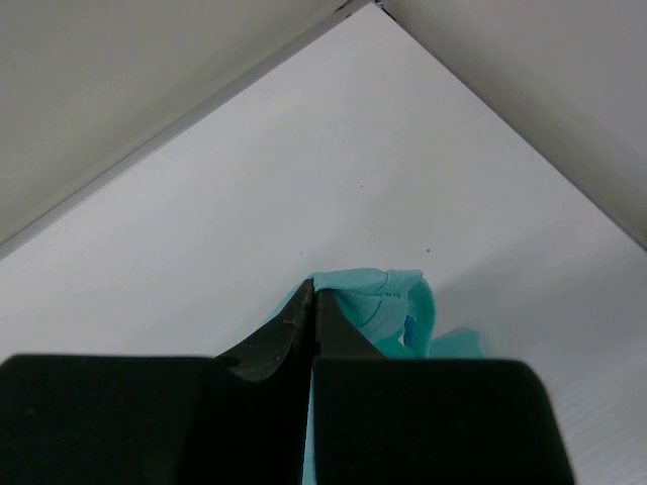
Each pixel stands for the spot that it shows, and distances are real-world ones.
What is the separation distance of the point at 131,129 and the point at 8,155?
133 mm

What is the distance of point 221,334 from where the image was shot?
1.293 feet

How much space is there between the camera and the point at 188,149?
1.609 feet

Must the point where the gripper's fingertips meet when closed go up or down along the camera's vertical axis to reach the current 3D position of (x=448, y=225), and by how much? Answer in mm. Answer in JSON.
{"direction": "up", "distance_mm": 32}

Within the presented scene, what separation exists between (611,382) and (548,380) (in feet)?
0.145

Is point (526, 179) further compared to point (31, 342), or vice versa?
point (31, 342)

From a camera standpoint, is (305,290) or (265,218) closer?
(305,290)

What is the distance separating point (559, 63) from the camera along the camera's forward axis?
1.066 ft

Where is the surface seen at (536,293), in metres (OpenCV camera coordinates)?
(0.174, 0.046, 0.337)

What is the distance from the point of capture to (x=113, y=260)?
45.9 centimetres

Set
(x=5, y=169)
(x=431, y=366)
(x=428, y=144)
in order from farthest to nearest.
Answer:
(x=5, y=169) → (x=428, y=144) → (x=431, y=366)

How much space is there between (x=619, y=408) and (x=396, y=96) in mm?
353

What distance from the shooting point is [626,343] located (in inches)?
12.14

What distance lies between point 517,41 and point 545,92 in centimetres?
5.2

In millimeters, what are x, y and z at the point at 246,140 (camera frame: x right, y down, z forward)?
(-103, -118, 472)

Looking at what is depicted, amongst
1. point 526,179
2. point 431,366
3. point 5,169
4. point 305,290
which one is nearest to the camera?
point 431,366

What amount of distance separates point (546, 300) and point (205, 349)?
12.51 inches

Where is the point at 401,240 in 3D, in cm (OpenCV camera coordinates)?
(6.7, 0.1, 38.2)

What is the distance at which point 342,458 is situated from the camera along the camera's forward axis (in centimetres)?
2.9

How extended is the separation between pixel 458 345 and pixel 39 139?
0.501 m

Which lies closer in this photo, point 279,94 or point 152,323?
point 152,323

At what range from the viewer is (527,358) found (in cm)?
32.2

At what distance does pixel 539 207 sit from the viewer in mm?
361

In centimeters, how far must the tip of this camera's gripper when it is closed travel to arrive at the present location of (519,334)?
25.0

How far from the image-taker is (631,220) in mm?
349

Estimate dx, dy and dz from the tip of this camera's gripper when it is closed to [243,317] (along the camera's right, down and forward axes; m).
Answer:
(-0.083, 0.059, 0.245)

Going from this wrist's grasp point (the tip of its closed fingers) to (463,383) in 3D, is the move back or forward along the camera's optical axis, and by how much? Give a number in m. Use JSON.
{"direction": "back", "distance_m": 0.116}
